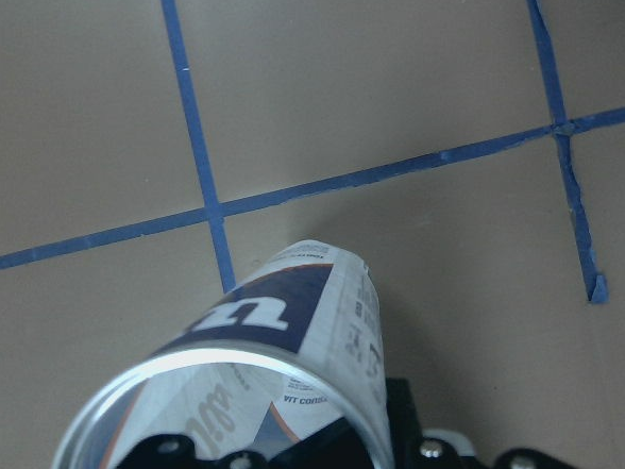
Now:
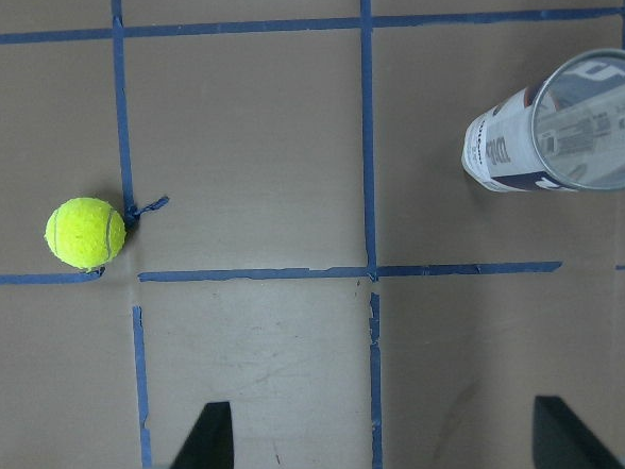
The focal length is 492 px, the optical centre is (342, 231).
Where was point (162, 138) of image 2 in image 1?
out of view
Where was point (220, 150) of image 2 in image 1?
[63, 406]
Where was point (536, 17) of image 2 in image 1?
[435, 162]
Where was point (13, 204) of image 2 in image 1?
out of view
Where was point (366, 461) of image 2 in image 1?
out of view
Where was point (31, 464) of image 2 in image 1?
out of view
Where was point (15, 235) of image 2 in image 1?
out of view
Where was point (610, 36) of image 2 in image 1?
[543, 167]
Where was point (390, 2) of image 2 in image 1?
[239, 181]
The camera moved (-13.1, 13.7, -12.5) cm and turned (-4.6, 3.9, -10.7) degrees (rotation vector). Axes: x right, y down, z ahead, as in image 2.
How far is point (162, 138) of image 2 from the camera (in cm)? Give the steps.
Match in image 1: out of view, so can't triangulate
Estimated depth ≈ 48.2 cm
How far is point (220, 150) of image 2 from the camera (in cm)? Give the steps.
Match in image 1: (63, 406)
Lens distortion: small
With the camera's turn undone = (63, 406) rotated by (4.6, -3.9, 10.7) degrees = (-2, 311)
Parallax in x = -2 − 220 = -222 px
Pixels from centre = -2 − 342 = -344 px
Depth = (focal length × move right − pixels from centre × move ahead) / parallax = (492 × (-13.1) − (-344) × (-12.5)) / (-222) = (-6445.2 − 4300) / (-222) = -10745.2 / (-222) = 48.4 cm
